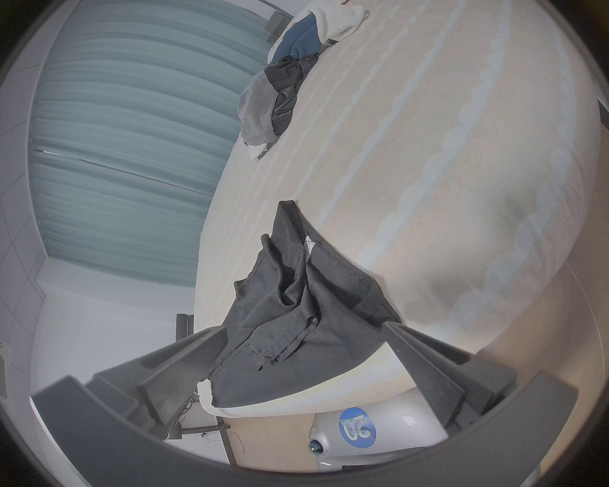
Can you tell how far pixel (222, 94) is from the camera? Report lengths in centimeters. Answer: 102.2 cm
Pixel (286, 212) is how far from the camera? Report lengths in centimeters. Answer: 22.0 cm
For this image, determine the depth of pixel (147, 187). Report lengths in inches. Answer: 48.6 in
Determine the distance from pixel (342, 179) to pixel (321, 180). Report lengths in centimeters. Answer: 3.6 cm
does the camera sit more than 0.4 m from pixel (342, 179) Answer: no
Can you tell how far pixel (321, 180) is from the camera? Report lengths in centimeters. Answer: 20.4 cm
